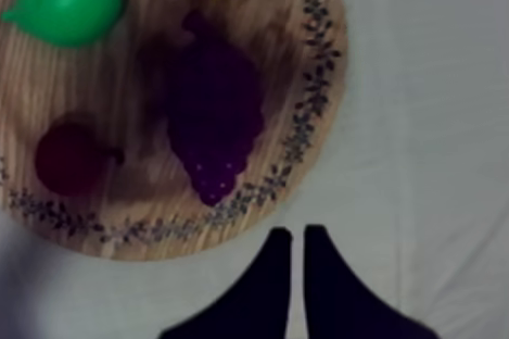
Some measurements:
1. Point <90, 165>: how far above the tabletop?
3.6 centimeters.
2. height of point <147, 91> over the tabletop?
0.0 centimeters.
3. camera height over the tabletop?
29.6 centimeters.
